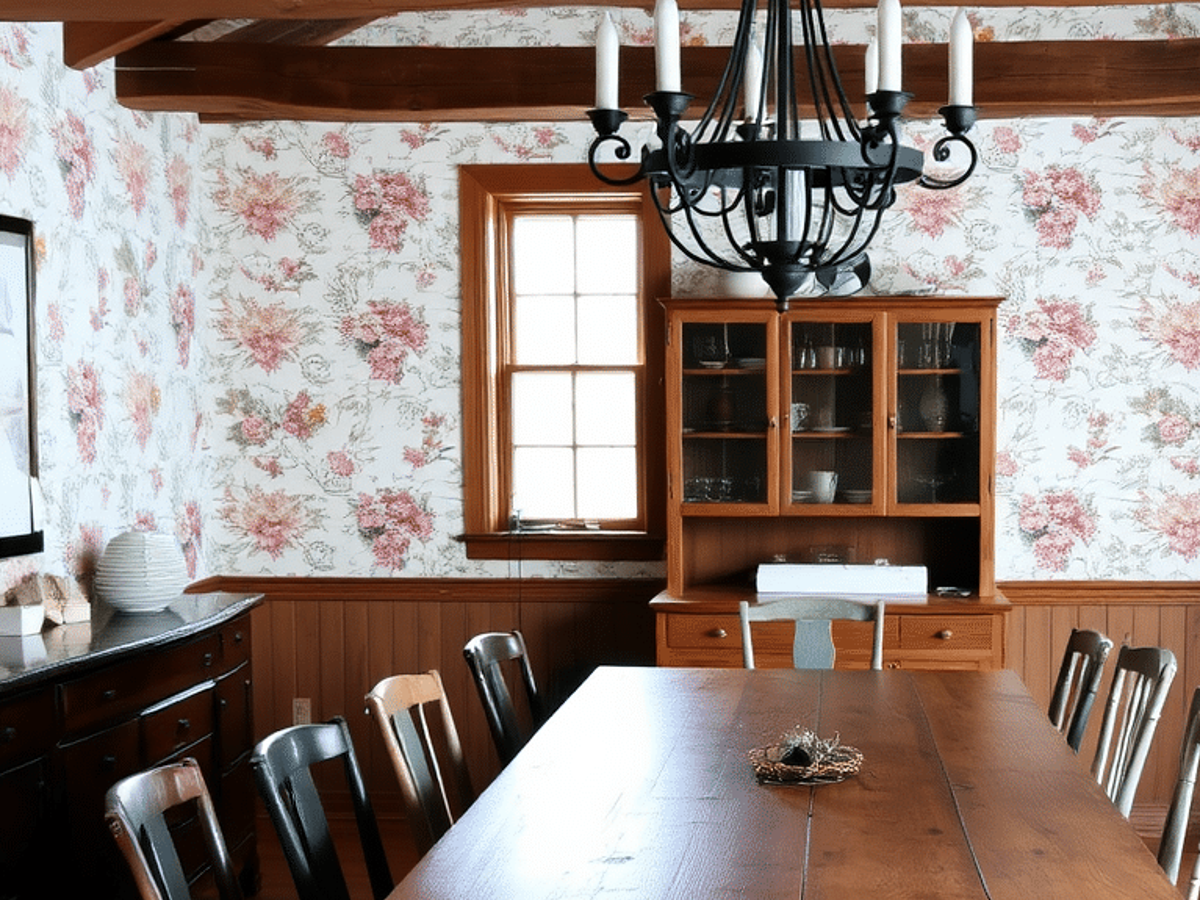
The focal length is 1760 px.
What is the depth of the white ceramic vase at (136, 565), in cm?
495.7
